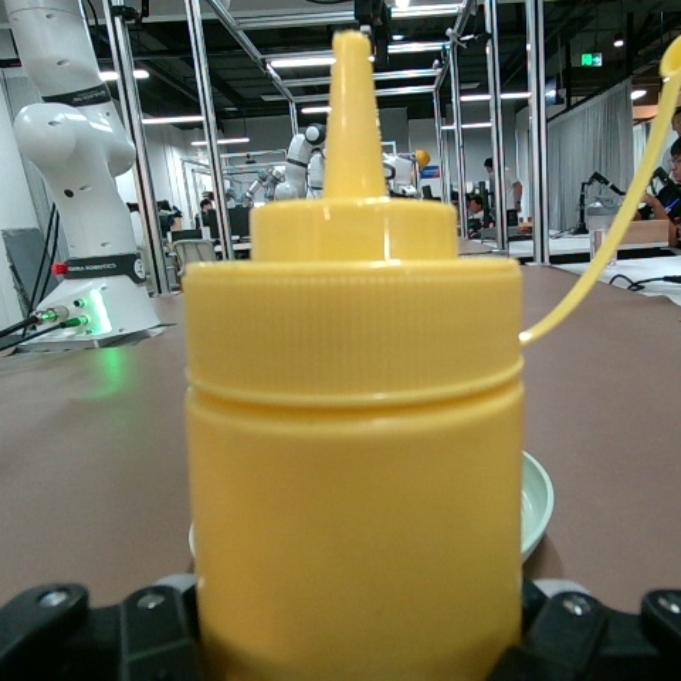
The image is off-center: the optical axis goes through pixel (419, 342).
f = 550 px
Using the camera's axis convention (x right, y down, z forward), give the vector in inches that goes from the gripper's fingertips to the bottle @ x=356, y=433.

0.1, -1.9, -3.6

